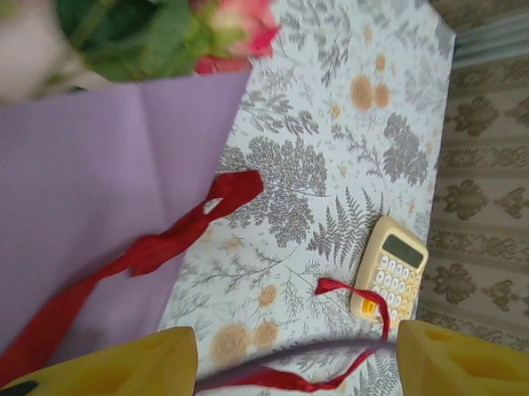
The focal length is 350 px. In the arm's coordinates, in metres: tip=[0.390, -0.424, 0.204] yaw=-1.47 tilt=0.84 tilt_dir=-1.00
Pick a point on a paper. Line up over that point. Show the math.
Paper: at (89, 169)
Spot straight below the gripper: (109, 254)
Error right in the picture ≈ -0.009 m
Error up in the picture ≈ 0.050 m
Picture right, in the arm's axes = (cos(yaw), sin(yaw)) = (cos(-1.47), sin(-1.47)) = (0.101, -0.995)
Picture up, in the arm's axes = (-sin(yaw), cos(yaw)) = (0.995, 0.101)
Move = error right × picture right + error up × picture up = -0.009 × (0.101, -0.995) + 0.050 × (0.995, 0.101) = (0.049, 0.014) m
Target = tip + move = (0.390, -0.424) + (0.049, 0.014) = (0.439, -0.410) m
Distance to move = √(0.049² + 0.014²) = 0.051 m
Lined up to begin with (within 0.02 m)? 0.051 ≥ 0.02, so no
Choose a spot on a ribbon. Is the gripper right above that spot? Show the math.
Ribbon: at (160, 249)
Spot straight below the gripper: (109, 254)
Error right in the picture ≈ 0.029 m
Error up in the picture ≈ 0.000 m
Picture right, in the arm's axes = (cos(yaw), sin(yaw)) = (cos(-1.47), sin(-1.47)) = (0.101, -0.995)
Picture up, in the arm's axes = (-sin(yaw), cos(yaw)) = (0.995, 0.101)
Move = error right × picture right + error up × picture up = 0.029 × (0.101, -0.995) + 0.000 × (0.995, 0.101) = (0.003, -0.029) m
Target = tip + move = (0.390, -0.424) + (0.003, -0.029) = (0.393, -0.453) m
Distance to move = √(0.003² + (-0.029)²) = 0.029 m
Lined up (within 0.02 m)? 0.029 ≥ 0.02, so no
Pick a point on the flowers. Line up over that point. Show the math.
Flowers: at (151, 35)
Spot straight below the gripper: (109, 254)
Error right in the picture ≈ 0.035 m
Error up in the picture ≈ 0.134 m
Picture right, in the arm's axes = (cos(yaw), sin(yaw)) = (cos(-1.47), sin(-1.47)) = (0.101, -0.995)
Picture up, in the arm's axes = (-sin(yaw), cos(yaw)) = (0.995, 0.101)
Move = error right × picture right + error up × picture up = 0.035 × (0.101, -0.995) + 0.134 × (0.995, 0.101) = (0.137, -0.021) m
Target = tip + move = (0.390, -0.424) + (0.137, -0.021) = (0.527, -0.445) m
Distance to move = √(0.137² + (-0.021)²) = 0.139 m
Lined up to begin with (within 0.02 m)? 0.139 ≥ 0.02, so no
